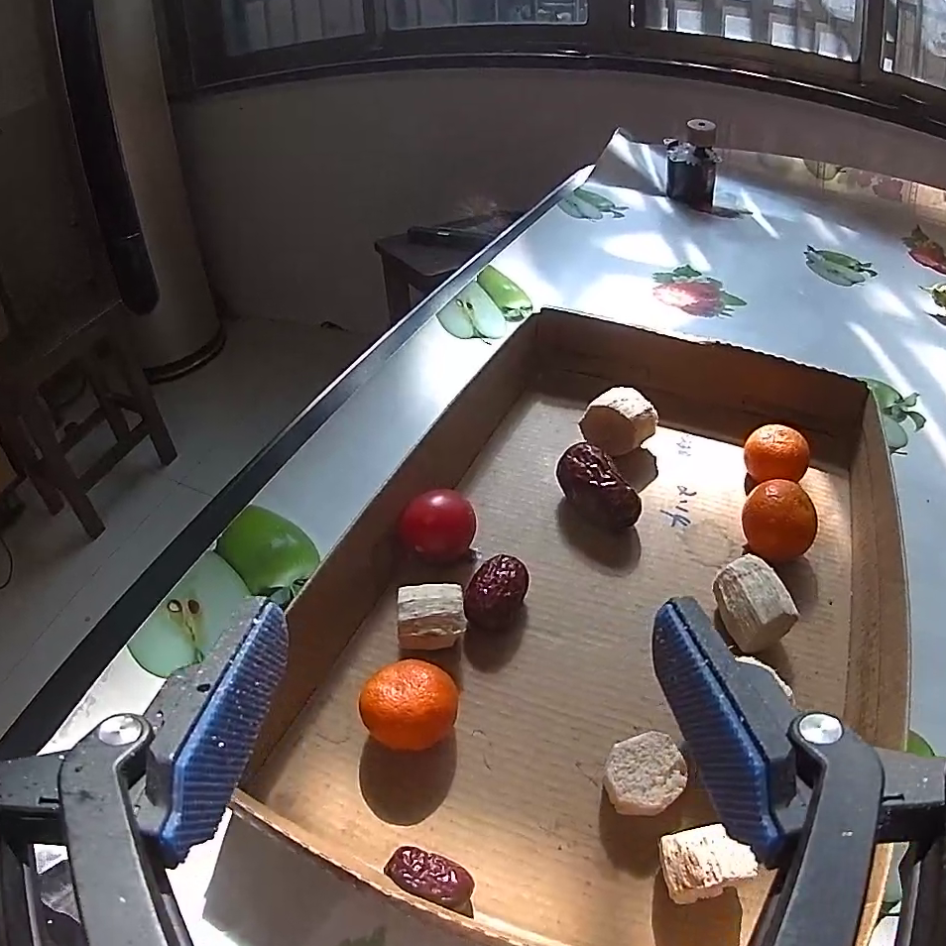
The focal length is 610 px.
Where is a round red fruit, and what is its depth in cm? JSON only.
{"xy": [436, 523], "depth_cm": 24.1}
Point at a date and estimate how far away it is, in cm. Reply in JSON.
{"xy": [591, 482], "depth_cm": 25.4}
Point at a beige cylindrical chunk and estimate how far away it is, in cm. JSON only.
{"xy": [757, 607], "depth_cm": 19.7}
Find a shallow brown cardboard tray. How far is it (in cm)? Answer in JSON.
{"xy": [569, 893], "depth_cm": 14.7}
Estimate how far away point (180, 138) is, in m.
1.644
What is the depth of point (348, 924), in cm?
14.2
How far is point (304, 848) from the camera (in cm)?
13.0
